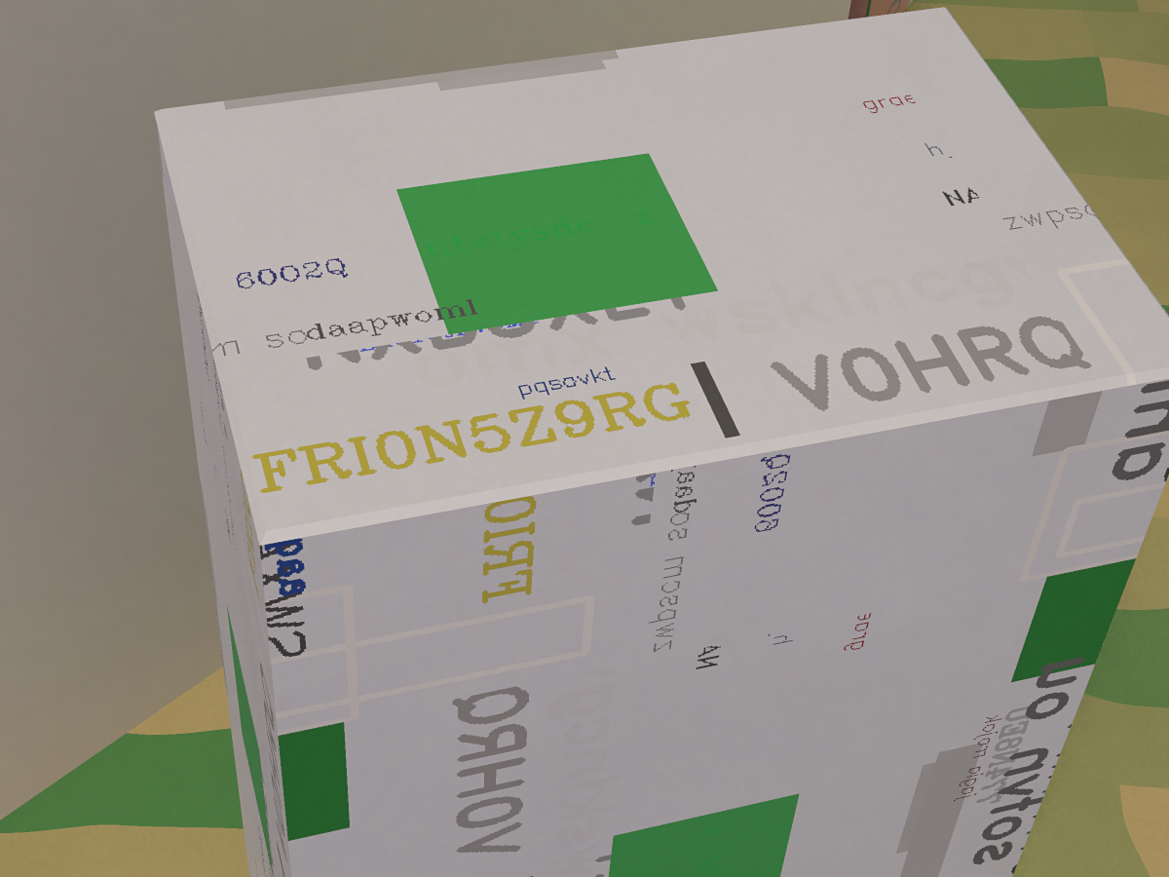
**Question:** What's the camera depth reading for the point at x=458, y=456 in meters? Format: JSON
**Answer:** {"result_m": 0.179}

**Question:** Which one is more in the foreground, the point at x=214, y=658 or the point at x=776, y=586? Format: JSON
**Answer:** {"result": "point at x=776, y=586"}

**Question:** Say the depth of the point at x=365, y=618. Report lengths in meters. Format: JSON
**Answer:** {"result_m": 0.183}

**Question:** Guess how far the point at x=886, y=813 is from the lens. Report lengths in meters. Format: JSON
**Answer:** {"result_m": 0.238}

**Question:** Is the point at x=498, y=667 less than 0.096 meters from the camera? Format: JSON
**Answer:** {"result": false}

**Question:** Looking at this photo, what's the depth of the point at x=590, y=108 in meters? Format: JSON
**Answer:** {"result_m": 0.216}

